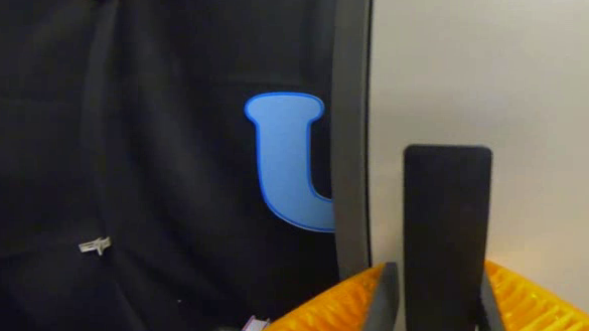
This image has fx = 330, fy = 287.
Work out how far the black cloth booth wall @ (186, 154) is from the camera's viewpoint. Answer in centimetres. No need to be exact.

67

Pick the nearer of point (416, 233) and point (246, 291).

point (416, 233)

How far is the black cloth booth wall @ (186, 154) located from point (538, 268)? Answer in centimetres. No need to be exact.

65

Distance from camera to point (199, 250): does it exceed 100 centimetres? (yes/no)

no

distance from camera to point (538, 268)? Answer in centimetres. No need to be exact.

12

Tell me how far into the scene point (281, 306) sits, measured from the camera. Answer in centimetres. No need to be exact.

67

